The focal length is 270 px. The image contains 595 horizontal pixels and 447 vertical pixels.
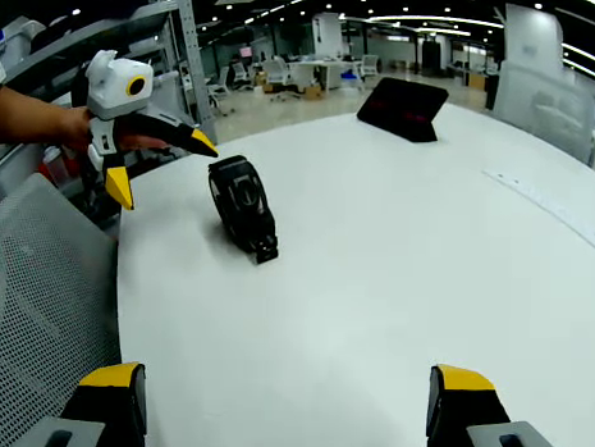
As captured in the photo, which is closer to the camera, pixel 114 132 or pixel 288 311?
pixel 288 311

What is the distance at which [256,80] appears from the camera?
4.446 meters

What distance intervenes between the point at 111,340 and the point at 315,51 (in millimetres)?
5984

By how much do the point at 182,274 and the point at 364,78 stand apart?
17.305 feet

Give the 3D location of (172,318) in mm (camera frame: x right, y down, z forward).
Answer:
(-113, 85, 215)

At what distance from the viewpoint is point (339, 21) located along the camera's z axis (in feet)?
14.826

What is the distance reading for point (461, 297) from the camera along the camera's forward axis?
0.690 ft

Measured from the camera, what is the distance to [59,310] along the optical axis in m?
0.171

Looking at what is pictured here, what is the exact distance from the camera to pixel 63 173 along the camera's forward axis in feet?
2.591

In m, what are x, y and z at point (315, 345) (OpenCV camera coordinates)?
(0.014, 0.092, 0.191)

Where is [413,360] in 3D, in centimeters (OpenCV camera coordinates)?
(8.8, 10.1, 17.0)

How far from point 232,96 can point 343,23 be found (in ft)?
9.888

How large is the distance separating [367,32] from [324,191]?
241.77 inches

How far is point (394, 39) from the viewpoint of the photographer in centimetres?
463.0

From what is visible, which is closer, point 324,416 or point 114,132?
point 324,416

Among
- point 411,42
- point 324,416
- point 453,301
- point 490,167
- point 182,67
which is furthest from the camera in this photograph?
point 411,42

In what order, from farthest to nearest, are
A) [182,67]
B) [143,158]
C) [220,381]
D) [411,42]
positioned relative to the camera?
[411,42] > [182,67] > [143,158] > [220,381]

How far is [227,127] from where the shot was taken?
3.137 metres

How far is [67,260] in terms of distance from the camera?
8.54 inches

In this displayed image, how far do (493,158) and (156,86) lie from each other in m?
1.174

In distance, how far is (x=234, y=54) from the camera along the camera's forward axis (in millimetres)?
4764

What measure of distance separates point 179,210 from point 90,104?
7.86 inches
